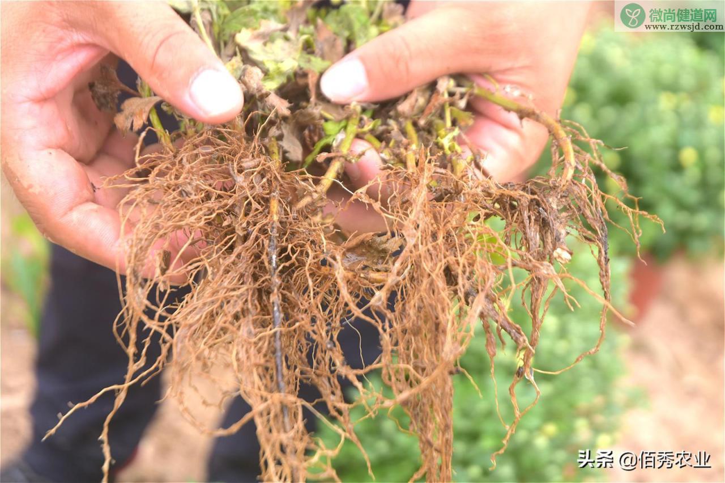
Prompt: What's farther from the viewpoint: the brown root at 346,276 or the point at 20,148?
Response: The point at 20,148.

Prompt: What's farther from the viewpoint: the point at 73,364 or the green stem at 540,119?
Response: The point at 73,364.

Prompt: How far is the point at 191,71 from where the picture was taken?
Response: 25.7 centimetres.

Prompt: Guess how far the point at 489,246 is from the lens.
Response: 25.1 centimetres.

